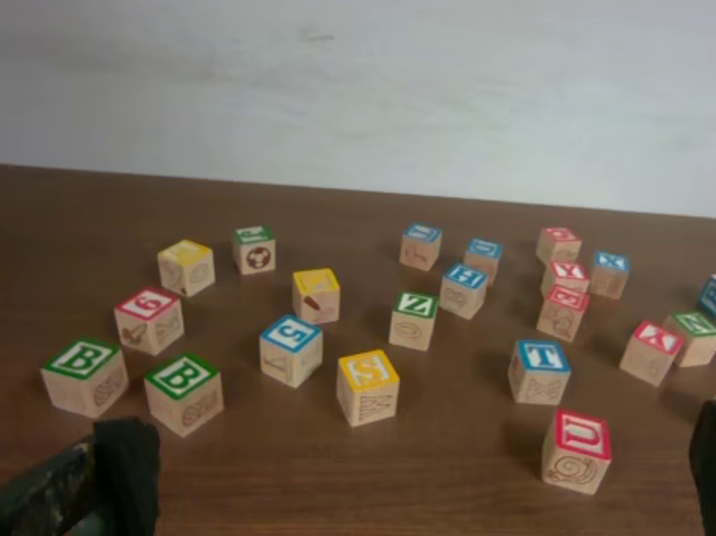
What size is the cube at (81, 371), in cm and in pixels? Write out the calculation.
True size ≈ 4.1 cm
Endpoints: (65, 350), (110, 407)
Size in the image = √((110 − 65)² + (407 − 350)²) = 73 px
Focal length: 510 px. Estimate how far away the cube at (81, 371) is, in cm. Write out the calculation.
Distance from the camera = focal length × true size / size in the image = 510 × 4.1 / 73 = 28.6 cm
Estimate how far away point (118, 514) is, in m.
0.081
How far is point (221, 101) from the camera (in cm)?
55.2
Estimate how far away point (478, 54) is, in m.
0.548
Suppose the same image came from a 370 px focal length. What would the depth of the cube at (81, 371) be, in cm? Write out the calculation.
Distance from the camera = focal length × true size / size in the image = 370 × 4.1 / 73 = 20.8 cm
